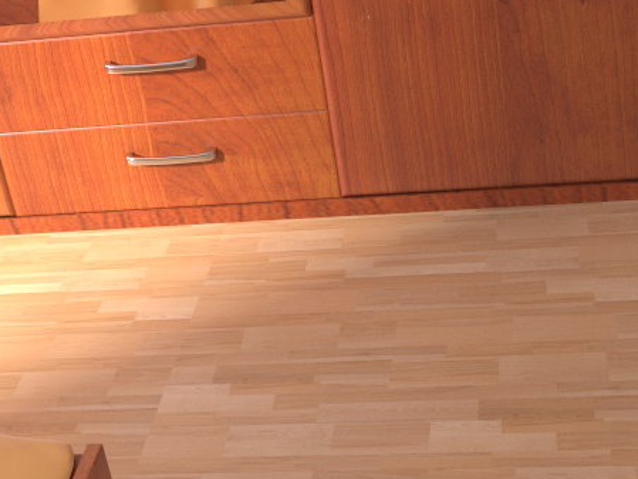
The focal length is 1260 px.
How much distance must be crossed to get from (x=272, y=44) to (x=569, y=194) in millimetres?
634

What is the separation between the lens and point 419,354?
82.2 inches

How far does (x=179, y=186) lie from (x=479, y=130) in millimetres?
611

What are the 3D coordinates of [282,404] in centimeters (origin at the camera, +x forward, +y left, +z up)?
(203, 6, -26)

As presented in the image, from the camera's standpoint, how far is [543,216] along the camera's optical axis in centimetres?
240

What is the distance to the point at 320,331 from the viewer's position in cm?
218

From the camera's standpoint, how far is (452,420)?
1.94 metres

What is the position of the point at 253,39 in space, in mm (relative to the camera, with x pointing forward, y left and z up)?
(2332, 122, 374)

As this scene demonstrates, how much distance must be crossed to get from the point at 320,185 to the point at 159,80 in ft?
1.23

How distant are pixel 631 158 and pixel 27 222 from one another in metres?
1.22

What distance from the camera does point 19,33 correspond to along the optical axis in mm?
2380

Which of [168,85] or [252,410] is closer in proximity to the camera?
[252,410]

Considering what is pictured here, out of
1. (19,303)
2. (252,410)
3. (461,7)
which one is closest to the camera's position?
(252,410)

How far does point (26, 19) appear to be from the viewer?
236 centimetres

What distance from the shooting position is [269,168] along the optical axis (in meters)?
2.48

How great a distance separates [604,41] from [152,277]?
95cm

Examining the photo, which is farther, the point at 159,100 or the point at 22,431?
the point at 159,100

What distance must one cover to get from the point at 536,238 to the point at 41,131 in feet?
3.25

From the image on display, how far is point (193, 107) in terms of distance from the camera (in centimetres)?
243

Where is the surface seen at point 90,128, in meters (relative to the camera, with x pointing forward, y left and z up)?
(2.48, 0.45, 0.22)

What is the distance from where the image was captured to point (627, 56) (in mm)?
2250

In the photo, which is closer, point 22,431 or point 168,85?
point 22,431

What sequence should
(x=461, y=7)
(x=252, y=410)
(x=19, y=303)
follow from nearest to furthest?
(x=252, y=410)
(x=461, y=7)
(x=19, y=303)
